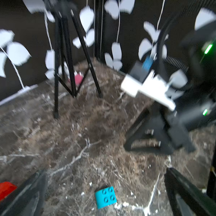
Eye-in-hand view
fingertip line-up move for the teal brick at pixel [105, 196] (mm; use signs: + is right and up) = +4, -238
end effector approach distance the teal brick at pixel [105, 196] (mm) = 109
